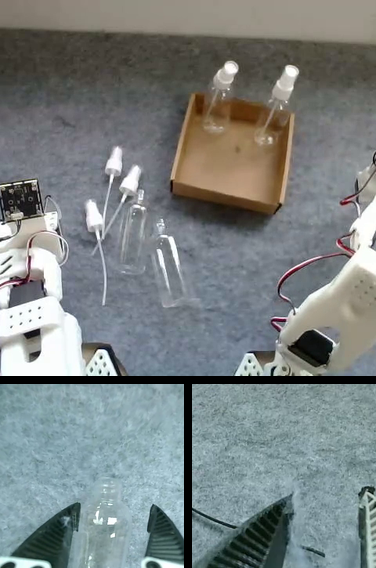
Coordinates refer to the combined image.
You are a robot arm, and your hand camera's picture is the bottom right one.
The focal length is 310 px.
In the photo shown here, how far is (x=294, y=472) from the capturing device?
19.1 centimetres

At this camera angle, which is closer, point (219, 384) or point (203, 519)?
point (203, 519)

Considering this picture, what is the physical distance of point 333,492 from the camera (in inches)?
7.03

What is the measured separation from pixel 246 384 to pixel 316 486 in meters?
0.11

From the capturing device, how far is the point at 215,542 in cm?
18.2

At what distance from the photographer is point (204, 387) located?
0.25m

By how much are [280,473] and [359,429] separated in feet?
0.19

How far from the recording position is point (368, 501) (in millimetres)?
130

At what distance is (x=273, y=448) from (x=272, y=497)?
35 mm

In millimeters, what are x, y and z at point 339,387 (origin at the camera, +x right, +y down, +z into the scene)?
(40, -63, 216)

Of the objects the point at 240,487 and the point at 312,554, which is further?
the point at 240,487

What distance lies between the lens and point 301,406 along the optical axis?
21.7 centimetres

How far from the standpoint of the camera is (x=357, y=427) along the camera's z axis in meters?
0.20

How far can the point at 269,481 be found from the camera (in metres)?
0.19

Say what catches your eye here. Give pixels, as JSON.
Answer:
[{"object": "black thread", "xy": [197, 511]}]

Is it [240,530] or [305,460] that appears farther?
[305,460]

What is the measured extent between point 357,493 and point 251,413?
0.326 feet

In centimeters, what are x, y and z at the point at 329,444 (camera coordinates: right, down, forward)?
(2.9, -2.0, 19.5)
